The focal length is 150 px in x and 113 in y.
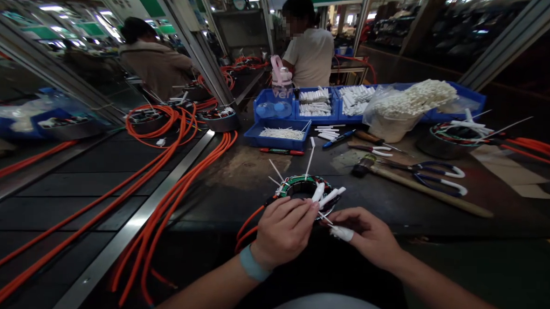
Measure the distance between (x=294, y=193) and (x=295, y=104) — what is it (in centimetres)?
41.5

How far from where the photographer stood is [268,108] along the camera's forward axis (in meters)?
0.516

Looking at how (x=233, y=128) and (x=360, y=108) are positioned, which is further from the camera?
(x=233, y=128)

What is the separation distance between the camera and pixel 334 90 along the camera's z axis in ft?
1.912

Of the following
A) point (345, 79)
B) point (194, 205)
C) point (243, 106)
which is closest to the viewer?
point (194, 205)

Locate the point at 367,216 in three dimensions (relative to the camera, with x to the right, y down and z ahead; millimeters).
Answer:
(134, 119, 193)

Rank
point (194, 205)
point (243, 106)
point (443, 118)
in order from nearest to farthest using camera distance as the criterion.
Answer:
point (194, 205) < point (443, 118) < point (243, 106)

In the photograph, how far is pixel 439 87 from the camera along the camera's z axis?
28.7cm

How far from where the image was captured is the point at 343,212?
212 millimetres

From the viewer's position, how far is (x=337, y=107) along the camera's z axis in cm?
50.8

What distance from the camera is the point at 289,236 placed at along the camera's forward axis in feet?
0.626

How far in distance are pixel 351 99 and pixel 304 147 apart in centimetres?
30.1

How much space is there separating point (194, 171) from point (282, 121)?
1.171 feet

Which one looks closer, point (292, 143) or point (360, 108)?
point (292, 143)

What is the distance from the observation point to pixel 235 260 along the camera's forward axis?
219mm

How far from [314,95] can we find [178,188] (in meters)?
0.625

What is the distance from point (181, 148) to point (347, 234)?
62.2 cm

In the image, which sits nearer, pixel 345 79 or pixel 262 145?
pixel 262 145

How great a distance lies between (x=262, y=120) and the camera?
1.889 feet

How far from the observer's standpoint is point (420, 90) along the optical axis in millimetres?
305

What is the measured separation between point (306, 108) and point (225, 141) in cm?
36.5

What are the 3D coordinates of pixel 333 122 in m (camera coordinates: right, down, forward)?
(0.220, -0.160, 0.529)

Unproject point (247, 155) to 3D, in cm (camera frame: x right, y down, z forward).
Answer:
(-8.7, 0.6, 48.8)
